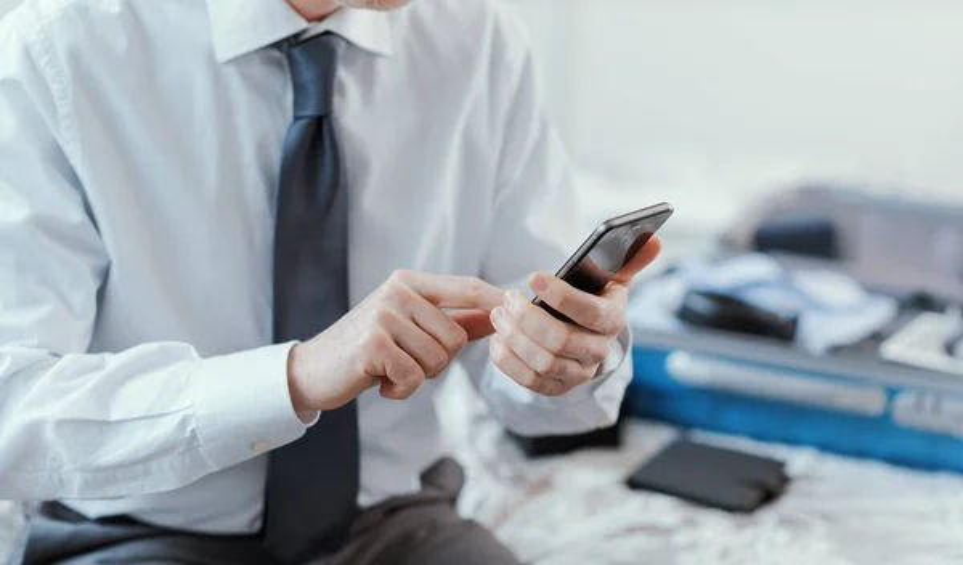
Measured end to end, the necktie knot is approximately 0.06 metres.
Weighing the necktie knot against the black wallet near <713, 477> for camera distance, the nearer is the necktie knot.
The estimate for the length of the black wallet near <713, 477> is 0.14 metres.
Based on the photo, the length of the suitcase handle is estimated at 0.21 metres.
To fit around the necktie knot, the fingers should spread 0.03 metres.
